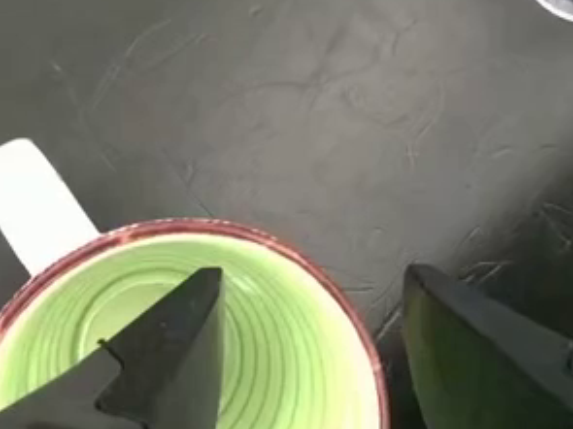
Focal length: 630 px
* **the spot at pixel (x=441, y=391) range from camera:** 89 mm.
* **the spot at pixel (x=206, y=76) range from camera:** 239 mm.
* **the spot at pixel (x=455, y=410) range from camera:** 85 mm.
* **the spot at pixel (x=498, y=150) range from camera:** 270 mm.
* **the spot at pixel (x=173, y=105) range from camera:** 237 mm.
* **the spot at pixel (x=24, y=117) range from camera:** 225 mm.
